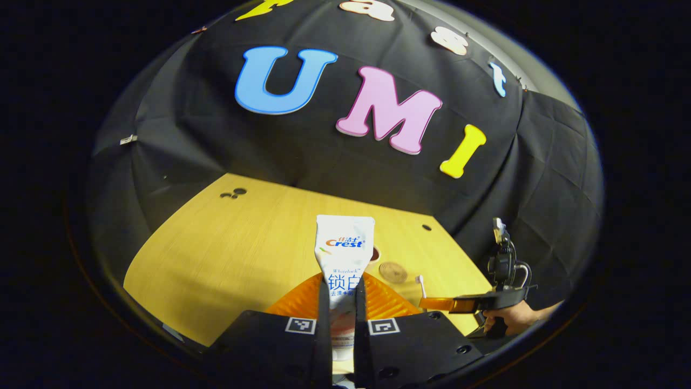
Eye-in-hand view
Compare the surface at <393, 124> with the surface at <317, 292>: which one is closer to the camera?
The surface at <317, 292>.
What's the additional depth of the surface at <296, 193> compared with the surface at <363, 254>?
57.8 cm.
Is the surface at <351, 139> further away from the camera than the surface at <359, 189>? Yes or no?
No.
